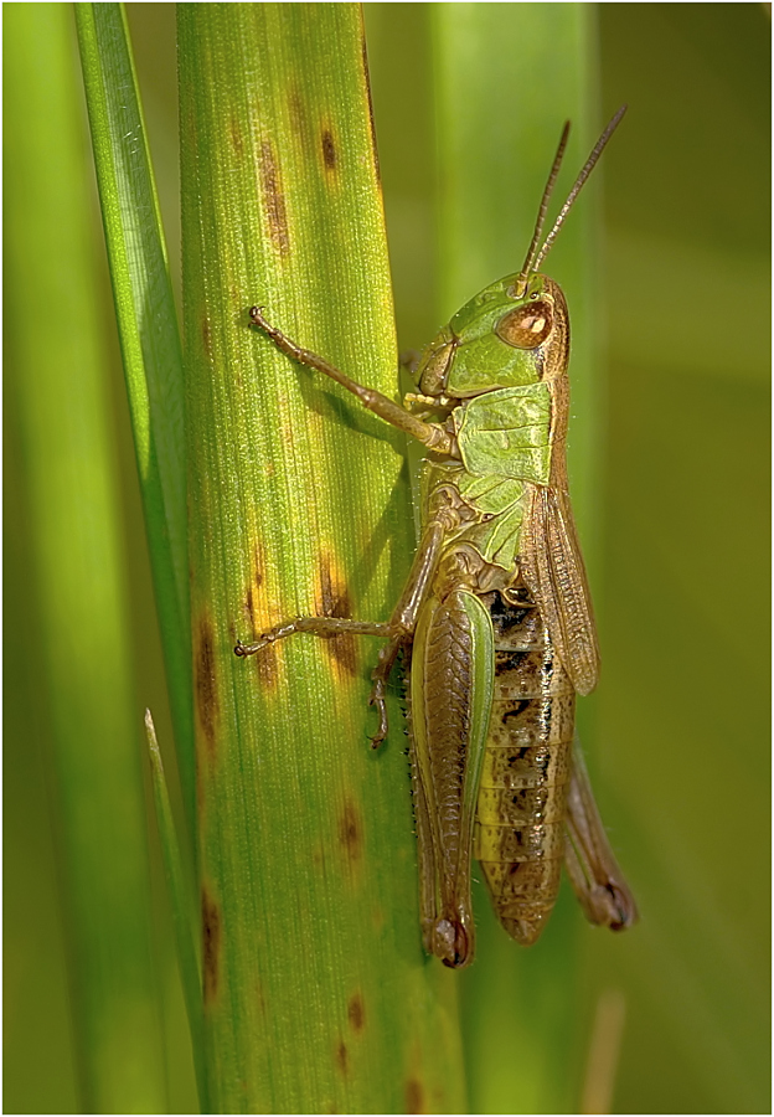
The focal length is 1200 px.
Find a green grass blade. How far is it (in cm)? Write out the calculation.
Location: (298, 555)
Endpoints: (268, 4), (328, 1106)
Span in pixels = √((328 - 268)² + (1106 - 4)²) = 1104 px
Real span ≈ 2.4 cm
Distance from the camera = focal length × real span / span in pixels = 1200 × 2.4 / 1104 = 2.6 cm
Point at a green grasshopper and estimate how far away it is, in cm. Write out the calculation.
Location: (495, 614)
Endpoints: (514, 937), (563, 130)
Span in pixels = √((563 - 514)² + (937 - 130)²) = 808 px
Real span ≈ 2.2 cm
Distance from the camera = focal length × real span / span in pixels = 1200 × 2.2 / 808 = 3.3 cm
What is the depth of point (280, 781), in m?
0.027
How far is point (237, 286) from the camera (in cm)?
2.6
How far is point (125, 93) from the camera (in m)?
0.025
